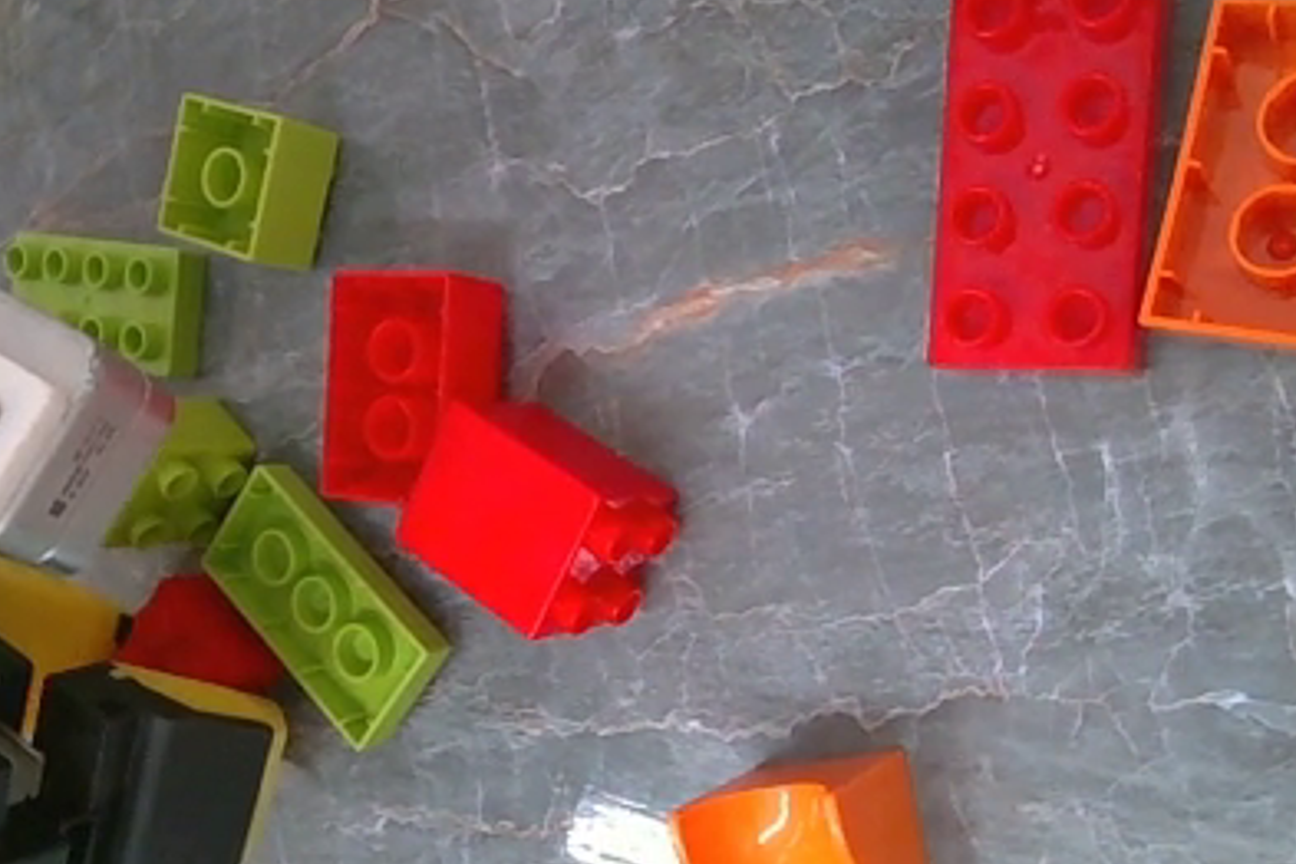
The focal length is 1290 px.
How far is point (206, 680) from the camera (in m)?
0.31
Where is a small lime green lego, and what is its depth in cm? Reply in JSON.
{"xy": [305, 582], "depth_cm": 29.6}
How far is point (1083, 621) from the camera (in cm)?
22.2
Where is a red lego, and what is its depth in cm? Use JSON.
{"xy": [1060, 37], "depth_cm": 19.9}
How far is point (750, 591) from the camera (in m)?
0.25
